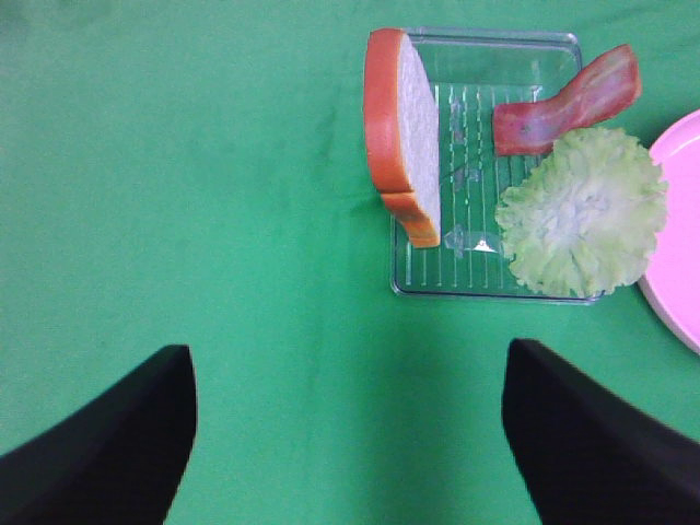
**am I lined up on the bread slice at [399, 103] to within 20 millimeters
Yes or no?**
no

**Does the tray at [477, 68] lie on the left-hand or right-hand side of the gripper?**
right

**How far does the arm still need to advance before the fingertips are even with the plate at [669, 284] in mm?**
243

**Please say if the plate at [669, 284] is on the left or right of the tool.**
right

